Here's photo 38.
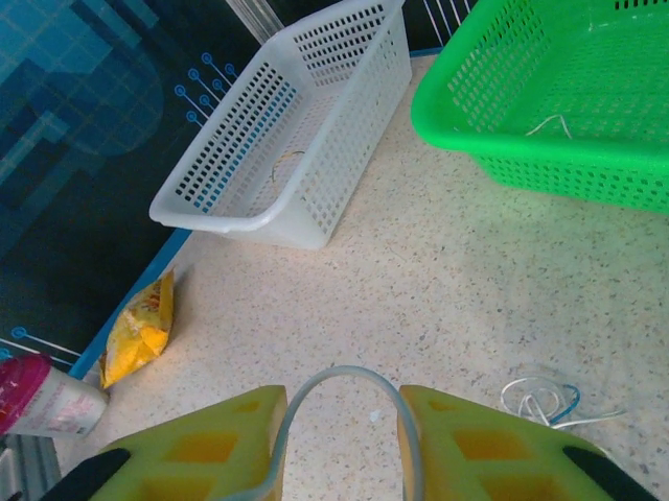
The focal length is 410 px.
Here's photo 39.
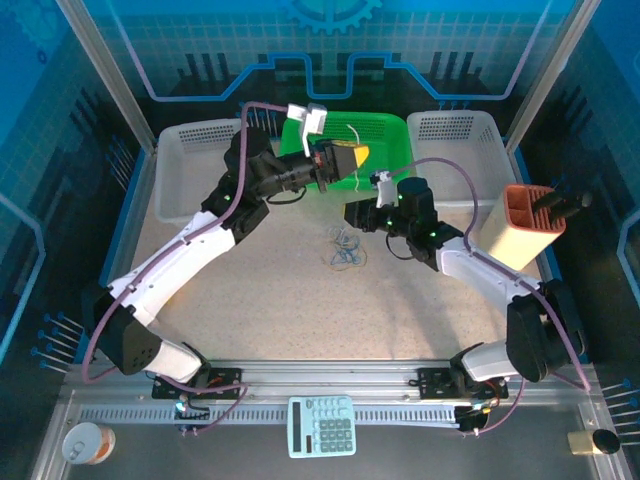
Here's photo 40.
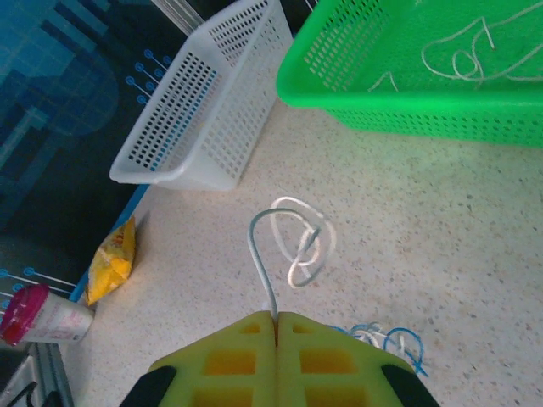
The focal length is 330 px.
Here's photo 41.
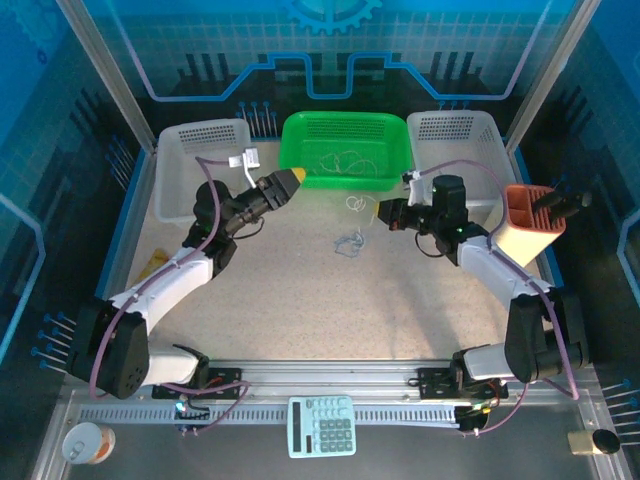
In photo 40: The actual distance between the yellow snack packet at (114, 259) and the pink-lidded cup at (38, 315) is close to 13.7 centimetres.
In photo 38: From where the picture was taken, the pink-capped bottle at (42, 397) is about 45.9 centimetres away.
